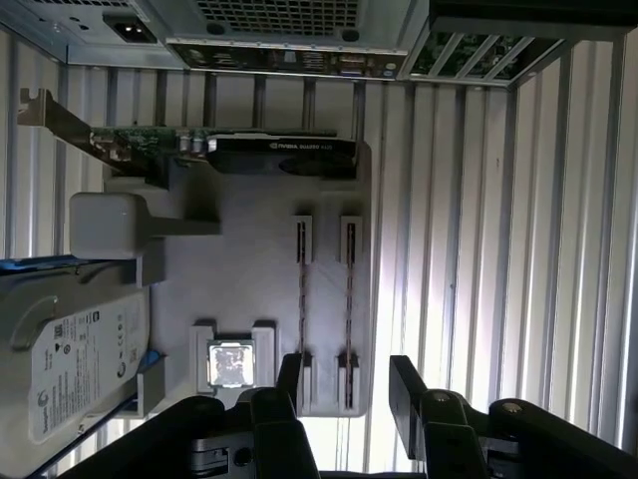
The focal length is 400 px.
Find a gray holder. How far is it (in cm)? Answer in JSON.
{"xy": [250, 270], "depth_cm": 30.4}
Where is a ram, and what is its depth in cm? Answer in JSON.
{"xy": [349, 300], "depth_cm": 30.2}
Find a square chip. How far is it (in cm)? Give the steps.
Location: (230, 362)
Edge pixels: (231, 340), (231, 387)
Apparent size = 387 - 340 = 47 px
Actual size ≈ 3.5 cm
Distance = focal length * actual size / apparent size = 400 * 3.5 / 47 = 29.8 cm
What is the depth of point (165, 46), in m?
0.264
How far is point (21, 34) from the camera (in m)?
0.260
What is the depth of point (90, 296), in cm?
23.1
